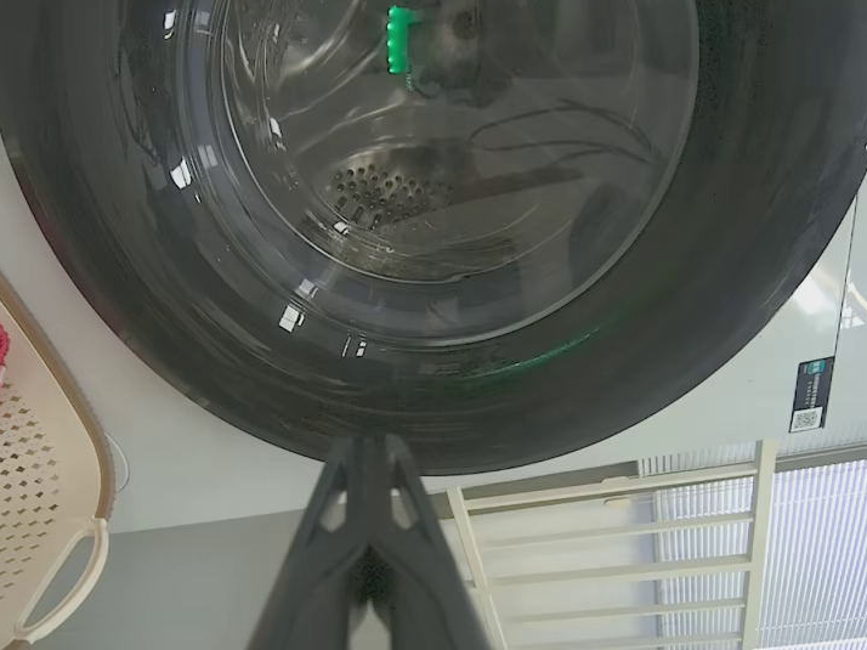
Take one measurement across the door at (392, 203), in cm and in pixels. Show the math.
True size: about 46.0 cm
Edge pixels: (28, 203), (850, 203)
Apparent size = 850 - 28 = 822 px
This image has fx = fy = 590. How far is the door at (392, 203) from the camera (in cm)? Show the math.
Distance = focal length * true size / apparent size = 590 * 46.0 / 822 = 33.0 cm
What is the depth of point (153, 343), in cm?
39.5
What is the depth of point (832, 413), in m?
0.43
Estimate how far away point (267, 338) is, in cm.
39.9
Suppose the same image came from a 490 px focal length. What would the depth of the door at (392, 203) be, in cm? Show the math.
Distance = focal length * true size / apparent size = 490 * 46.0 / 822 = 27.4 cm
